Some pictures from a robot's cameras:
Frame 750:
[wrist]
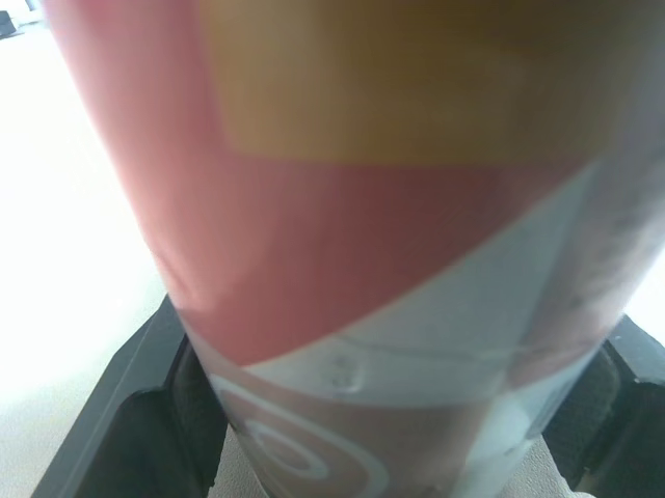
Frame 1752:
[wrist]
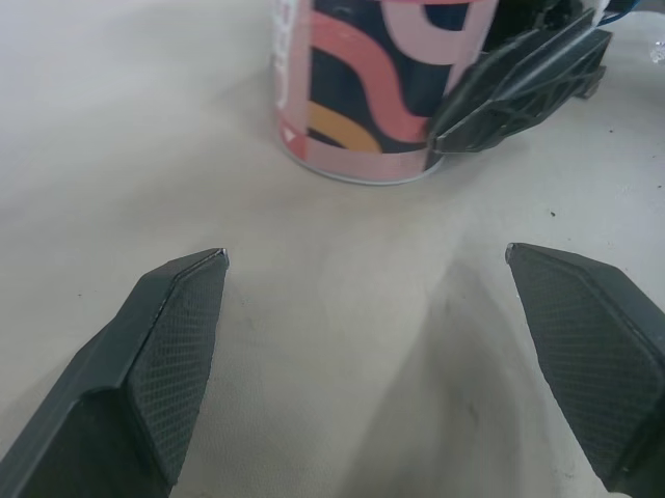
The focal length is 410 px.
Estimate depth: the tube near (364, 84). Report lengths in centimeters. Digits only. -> 11.6
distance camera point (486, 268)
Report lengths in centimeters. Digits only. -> 12.9
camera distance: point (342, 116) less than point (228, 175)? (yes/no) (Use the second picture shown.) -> Yes
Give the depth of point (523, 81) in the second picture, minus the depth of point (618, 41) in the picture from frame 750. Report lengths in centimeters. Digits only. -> 8.2
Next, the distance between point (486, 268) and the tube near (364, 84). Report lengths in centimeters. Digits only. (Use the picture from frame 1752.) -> 6.7
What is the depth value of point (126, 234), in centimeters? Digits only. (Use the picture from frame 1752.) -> 12.5
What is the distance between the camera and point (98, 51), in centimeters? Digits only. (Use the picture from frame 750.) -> 4.0
